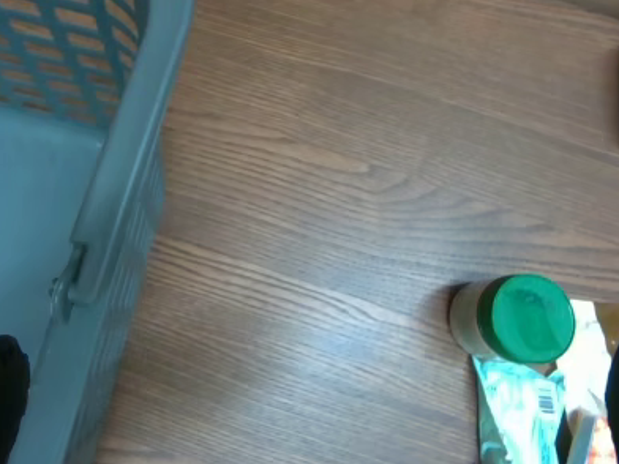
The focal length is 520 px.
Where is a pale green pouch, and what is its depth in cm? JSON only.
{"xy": [521, 395], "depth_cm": 42.0}
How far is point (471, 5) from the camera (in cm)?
54.5
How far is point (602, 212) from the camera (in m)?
0.497
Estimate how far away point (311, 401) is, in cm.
42.5
